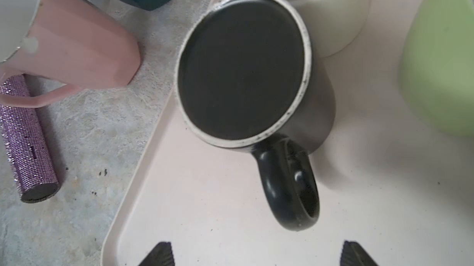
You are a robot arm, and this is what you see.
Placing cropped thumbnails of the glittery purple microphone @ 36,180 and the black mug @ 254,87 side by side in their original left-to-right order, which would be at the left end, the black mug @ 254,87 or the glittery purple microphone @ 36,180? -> The glittery purple microphone
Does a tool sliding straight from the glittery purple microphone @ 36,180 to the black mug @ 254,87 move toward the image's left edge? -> No
